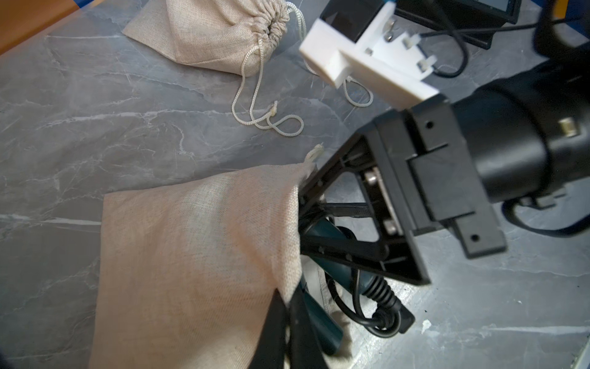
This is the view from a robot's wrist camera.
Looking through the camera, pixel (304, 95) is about 275 mm away.
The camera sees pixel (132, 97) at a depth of 268 mm.
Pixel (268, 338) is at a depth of 66 mm.
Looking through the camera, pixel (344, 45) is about 121 mm away.
